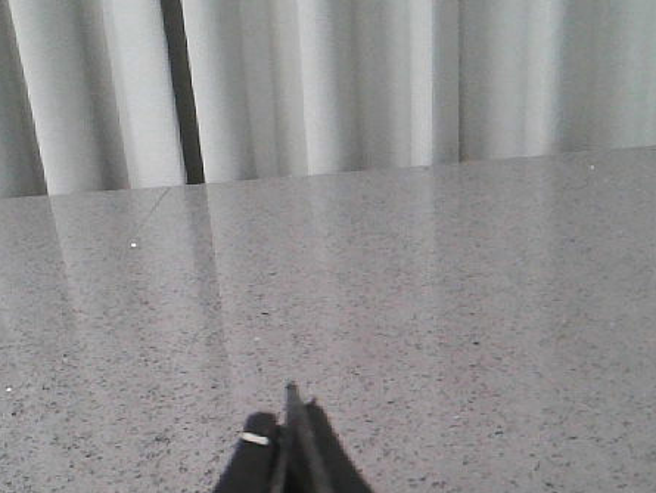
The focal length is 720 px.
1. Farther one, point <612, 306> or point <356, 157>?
point <356, 157>
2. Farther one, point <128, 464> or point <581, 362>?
point <581, 362>
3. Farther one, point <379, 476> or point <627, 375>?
point <627, 375>
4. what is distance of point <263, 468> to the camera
91 mm
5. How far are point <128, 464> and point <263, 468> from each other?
228 mm
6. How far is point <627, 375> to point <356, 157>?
479 mm
